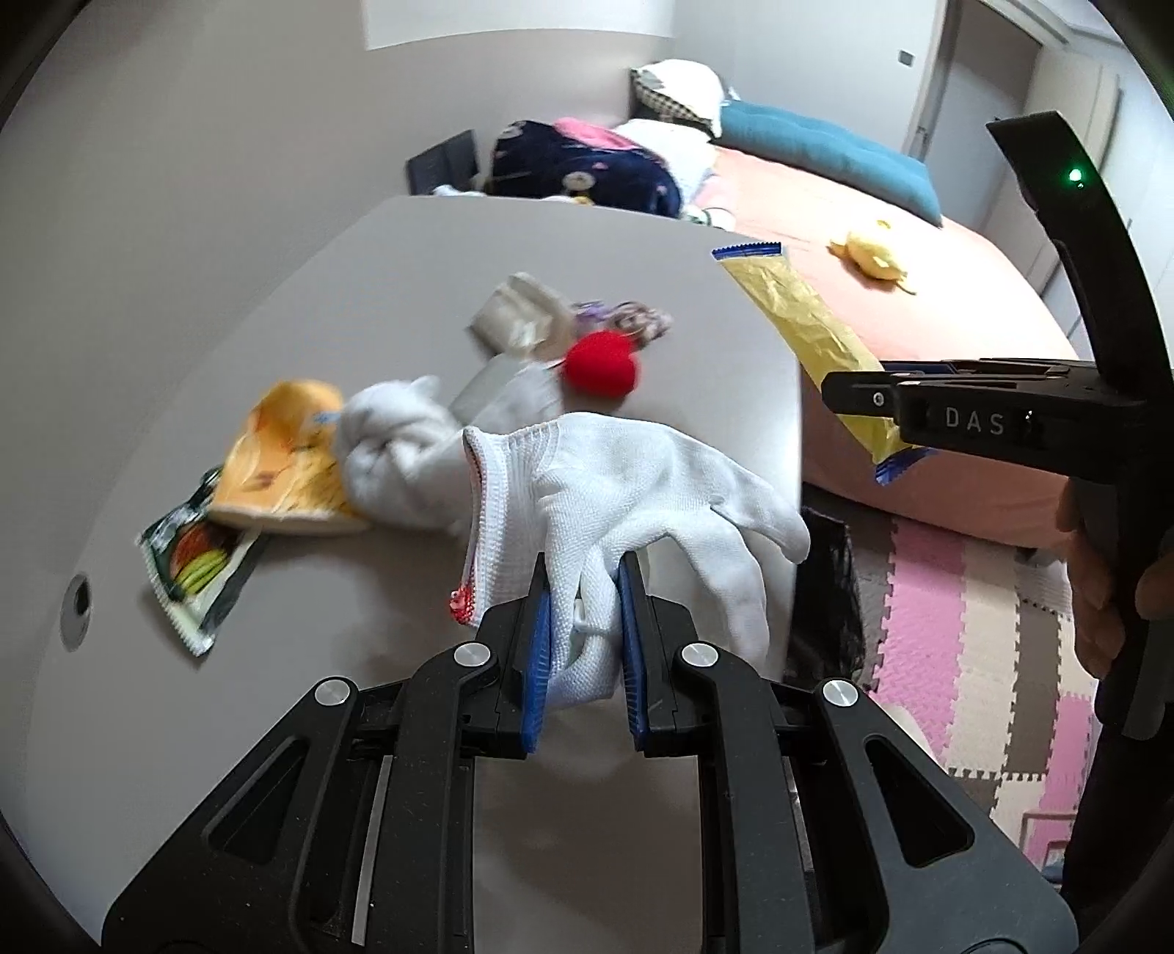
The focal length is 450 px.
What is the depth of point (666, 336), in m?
0.313
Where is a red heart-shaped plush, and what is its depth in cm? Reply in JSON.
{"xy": [601, 365], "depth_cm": 26.2}
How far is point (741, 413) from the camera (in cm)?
27.3
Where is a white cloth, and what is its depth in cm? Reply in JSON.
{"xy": [577, 488], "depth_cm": 12.8}
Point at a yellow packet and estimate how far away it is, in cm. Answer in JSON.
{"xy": [825, 346], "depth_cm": 18.2}
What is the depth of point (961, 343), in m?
0.831
